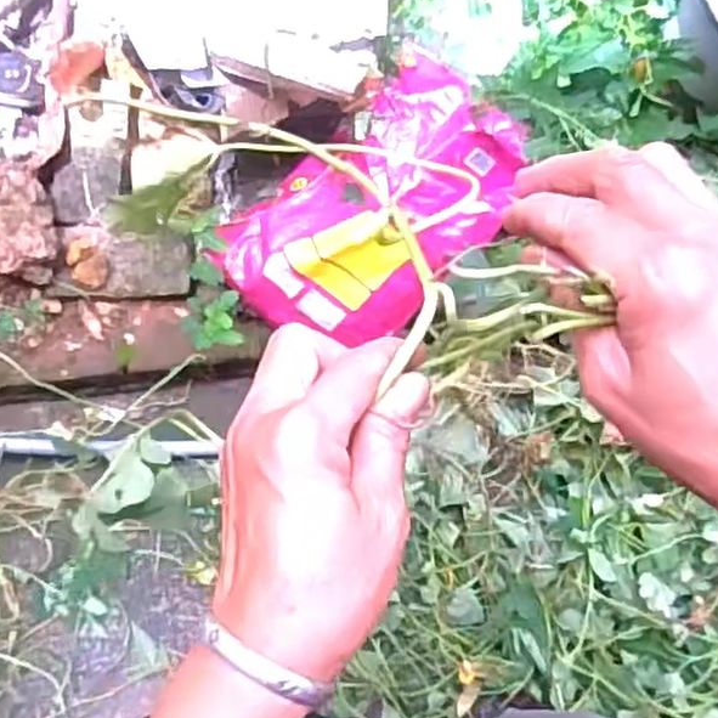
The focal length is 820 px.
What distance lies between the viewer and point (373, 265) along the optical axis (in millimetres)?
1193

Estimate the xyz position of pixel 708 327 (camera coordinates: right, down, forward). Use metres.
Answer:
(0.110, -0.010, 0.254)

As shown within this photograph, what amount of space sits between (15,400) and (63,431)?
0.211 m

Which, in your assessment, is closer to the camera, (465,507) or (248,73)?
(248,73)

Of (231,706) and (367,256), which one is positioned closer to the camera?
(231,706)

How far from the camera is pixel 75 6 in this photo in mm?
1294

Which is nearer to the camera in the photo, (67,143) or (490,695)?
(490,695)

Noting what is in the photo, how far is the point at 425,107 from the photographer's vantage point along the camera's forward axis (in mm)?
1148

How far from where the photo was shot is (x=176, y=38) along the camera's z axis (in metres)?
1.337

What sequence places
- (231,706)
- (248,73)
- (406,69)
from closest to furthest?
(231,706)
(248,73)
(406,69)

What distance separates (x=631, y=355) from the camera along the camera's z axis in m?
0.272

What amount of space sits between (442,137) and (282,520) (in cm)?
95.6

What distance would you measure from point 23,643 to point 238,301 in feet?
1.983

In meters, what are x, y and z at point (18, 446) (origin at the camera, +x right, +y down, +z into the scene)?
(-0.529, 0.135, 1.287)

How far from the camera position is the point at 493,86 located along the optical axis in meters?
1.124

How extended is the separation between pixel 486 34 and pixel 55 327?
0.805 metres

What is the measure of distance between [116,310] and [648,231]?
3.758 ft

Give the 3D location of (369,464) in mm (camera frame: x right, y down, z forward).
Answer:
(4, 40, 312)

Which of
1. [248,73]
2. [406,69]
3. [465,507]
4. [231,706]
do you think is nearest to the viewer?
[231,706]

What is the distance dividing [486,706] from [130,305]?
0.800 m

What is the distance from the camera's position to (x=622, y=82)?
1.097 metres

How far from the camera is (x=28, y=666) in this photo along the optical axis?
4.055 feet

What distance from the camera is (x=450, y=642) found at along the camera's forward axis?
1.131m
